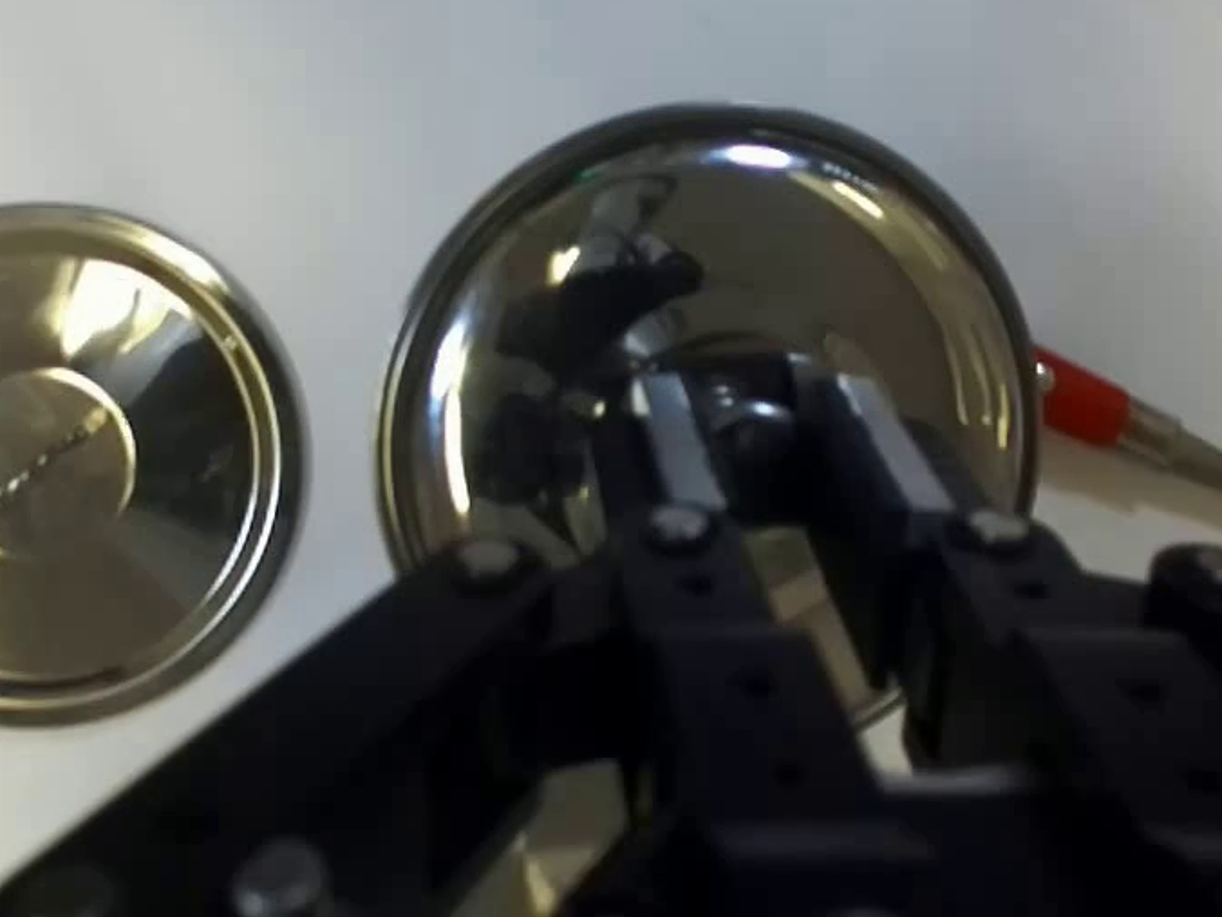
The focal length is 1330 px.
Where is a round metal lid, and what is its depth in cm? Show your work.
Position in the image: (38, 411)
Endpoints: (34, 207), (34, 720)
Size in pixels = 720 - 207 = 513 px
Physical size ≈ 10.1 cm
Depth = focal length * physical size / size in pixels = 1330 * 10.1 / 513 = 26.2 cm
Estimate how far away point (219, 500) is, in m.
0.26
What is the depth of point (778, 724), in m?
0.10
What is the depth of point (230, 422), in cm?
26.5
